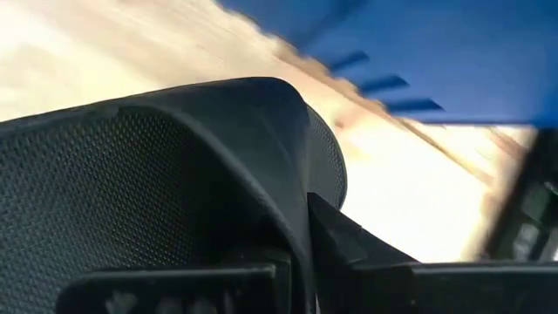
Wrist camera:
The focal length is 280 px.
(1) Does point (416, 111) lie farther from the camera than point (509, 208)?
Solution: No
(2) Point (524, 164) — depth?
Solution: ~0.28m
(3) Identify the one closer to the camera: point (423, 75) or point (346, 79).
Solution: Point (423, 75)
